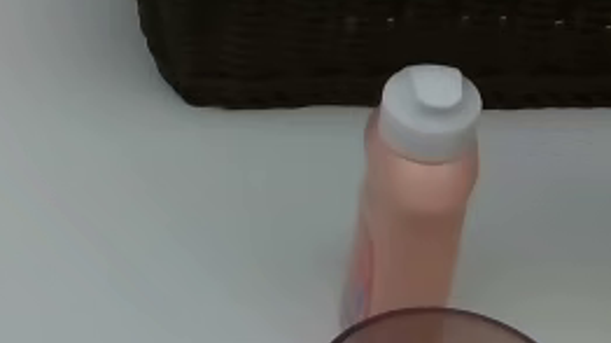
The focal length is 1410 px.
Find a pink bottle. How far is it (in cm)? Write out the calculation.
Position in the image: (423, 127)
Endpoints: (363, 191), (464, 205)
Size in the image = sqrt((464 - 363)^2 + (205 - 191)^2) = 102 px
Real size ≈ 3.1 cm
Distance from the camera = focal length * real size / size in the image = 1410 * 3.1 / 102 = 42.9 cm
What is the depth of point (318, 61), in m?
0.54
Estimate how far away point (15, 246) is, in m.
0.51
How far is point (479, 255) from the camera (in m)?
0.52
